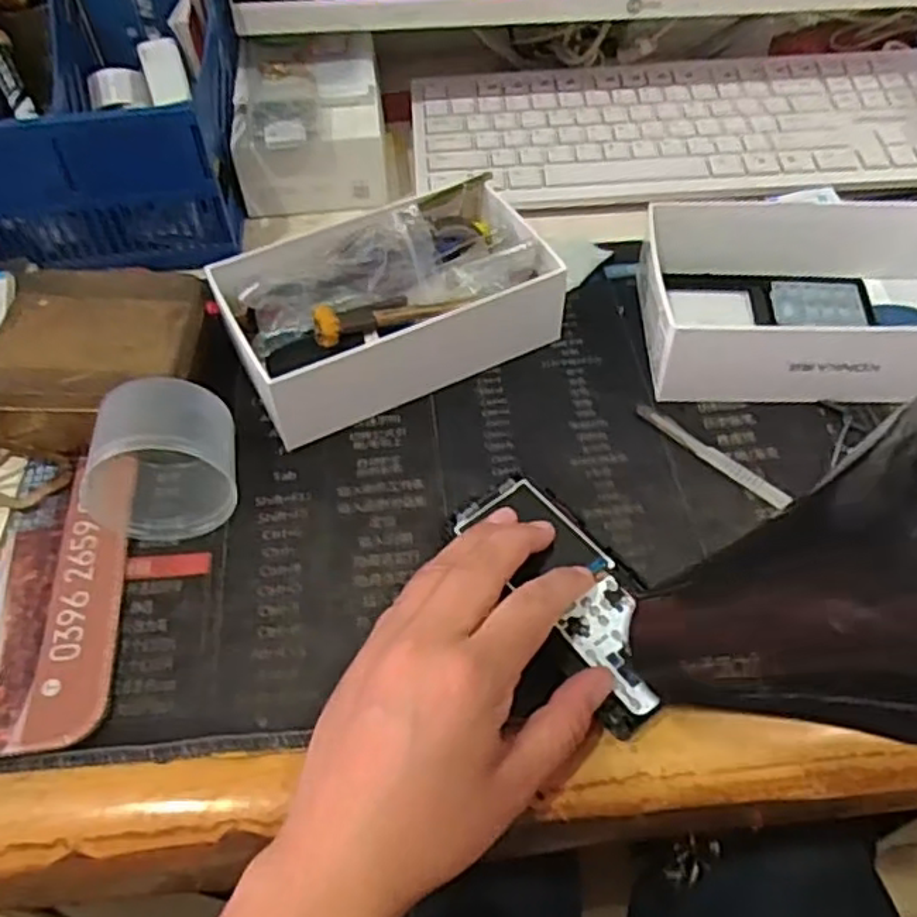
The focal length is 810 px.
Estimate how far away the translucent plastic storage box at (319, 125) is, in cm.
54.7
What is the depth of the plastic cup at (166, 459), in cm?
37.8
